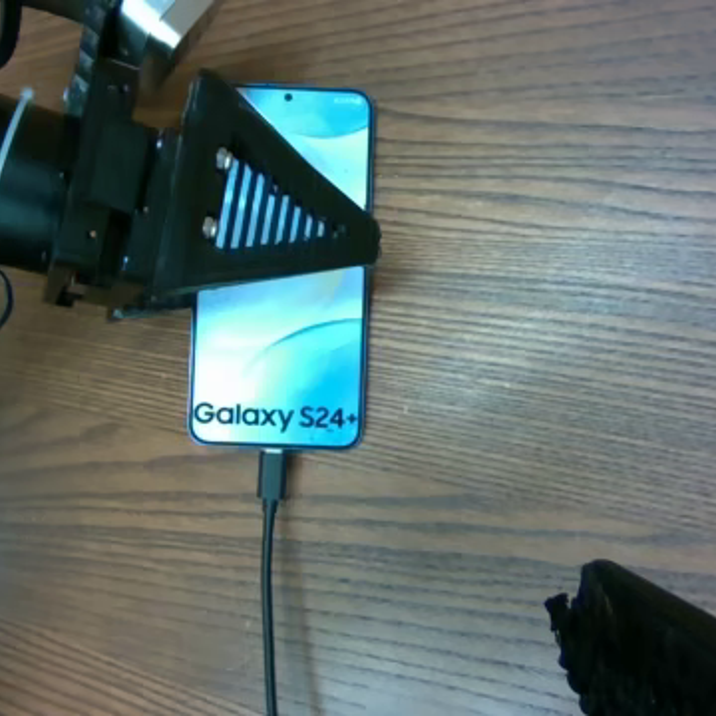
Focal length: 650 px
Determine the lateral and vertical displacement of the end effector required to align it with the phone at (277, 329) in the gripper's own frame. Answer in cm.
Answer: 0.5 centimeters right, then 4.1 centimeters down
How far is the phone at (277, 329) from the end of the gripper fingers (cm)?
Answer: 20.6 centimeters
